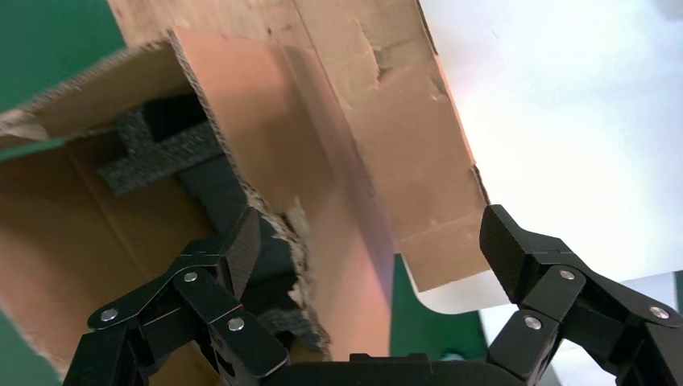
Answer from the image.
camera-nearest of the surface at (57,124) and the surface at (432,122): surface at (432,122)
the surface at (66,183) depth (cm): 40.8
the surface at (265,156) ↔ the surface at (256,186) distance (cm): 3.5
farther object (the surface at (256,186) | the surface at (657,157)): surface at (657,157)
viewer distance to the surface at (113,199) (cm): 45.3
camera range to the surface at (265,156) (cm): 27.0
measured distance the surface at (57,124) to the surface at (432,122) (cm): 34.7
